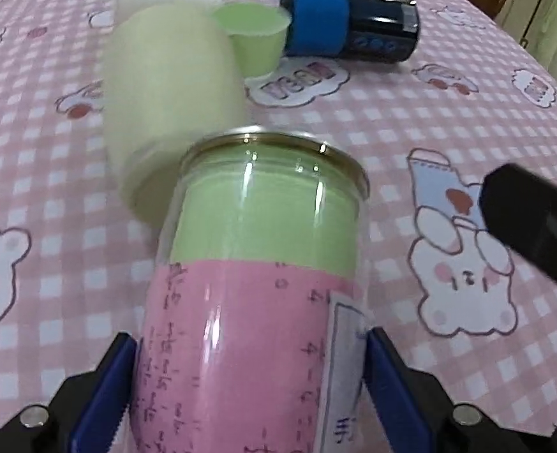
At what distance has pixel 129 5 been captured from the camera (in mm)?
251

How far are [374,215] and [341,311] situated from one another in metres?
0.127

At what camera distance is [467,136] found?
0.279m

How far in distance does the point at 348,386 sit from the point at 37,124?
0.255 m

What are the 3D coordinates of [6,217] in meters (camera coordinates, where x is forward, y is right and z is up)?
(0.184, -0.153, 0.006)

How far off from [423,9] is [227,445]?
0.536 meters

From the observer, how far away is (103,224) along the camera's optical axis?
19.1cm

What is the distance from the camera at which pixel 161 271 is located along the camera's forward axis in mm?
106

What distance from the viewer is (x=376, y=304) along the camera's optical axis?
0.609 ft

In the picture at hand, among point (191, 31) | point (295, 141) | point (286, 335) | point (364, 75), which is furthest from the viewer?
point (364, 75)

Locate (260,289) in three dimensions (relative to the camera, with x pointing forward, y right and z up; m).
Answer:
(0.094, -0.004, -0.015)

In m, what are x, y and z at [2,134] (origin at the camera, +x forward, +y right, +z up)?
(0.220, -0.191, 0.066)

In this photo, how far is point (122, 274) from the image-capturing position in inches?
6.94

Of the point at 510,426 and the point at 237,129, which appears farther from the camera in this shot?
the point at 510,426

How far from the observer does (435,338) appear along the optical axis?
17.9cm

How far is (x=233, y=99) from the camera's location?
0.171 meters

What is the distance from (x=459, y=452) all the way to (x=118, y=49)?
0.703 ft

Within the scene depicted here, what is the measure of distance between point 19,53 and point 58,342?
0.959 ft

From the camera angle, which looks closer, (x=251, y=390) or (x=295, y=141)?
(x=251, y=390)

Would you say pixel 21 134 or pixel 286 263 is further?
pixel 21 134

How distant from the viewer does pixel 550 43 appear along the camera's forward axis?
1582 millimetres

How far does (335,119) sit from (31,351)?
0.761ft

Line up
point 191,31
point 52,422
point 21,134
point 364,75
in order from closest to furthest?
point 52,422 → point 191,31 → point 21,134 → point 364,75
